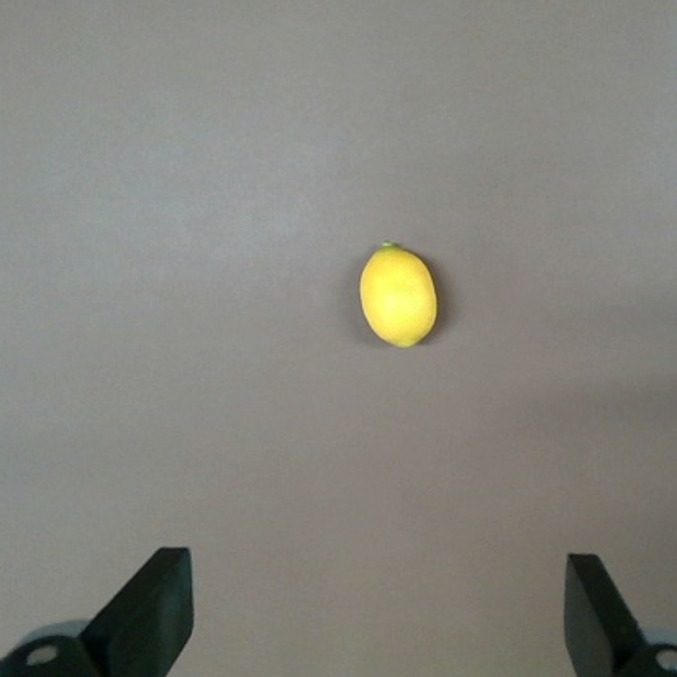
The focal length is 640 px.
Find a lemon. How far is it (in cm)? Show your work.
Location: (399, 295)
Endpoints: (399, 246), (399, 346)
Apparent size = 346 - 246 = 100 px
True size ≈ 8.7 cm
Distance from the camera = focal length · true size / apparent size = 640 · 8.7 / 100 = 55.7 cm
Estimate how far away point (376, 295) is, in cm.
54.4
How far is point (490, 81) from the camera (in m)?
0.56
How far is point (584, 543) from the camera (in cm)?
61.5
